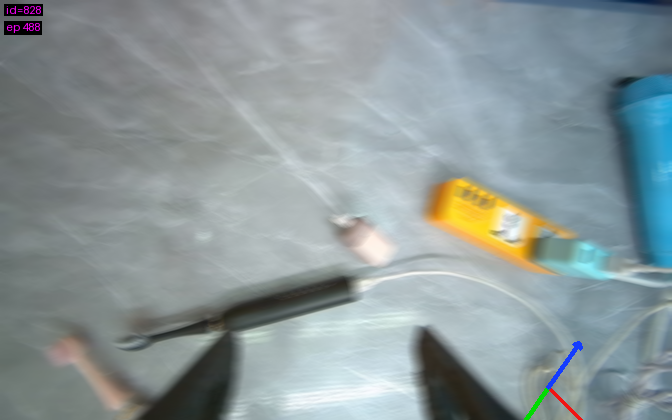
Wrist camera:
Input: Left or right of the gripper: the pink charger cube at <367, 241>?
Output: right
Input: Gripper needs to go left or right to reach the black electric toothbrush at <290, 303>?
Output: left
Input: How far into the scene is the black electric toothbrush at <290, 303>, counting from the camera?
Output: 0.228 m
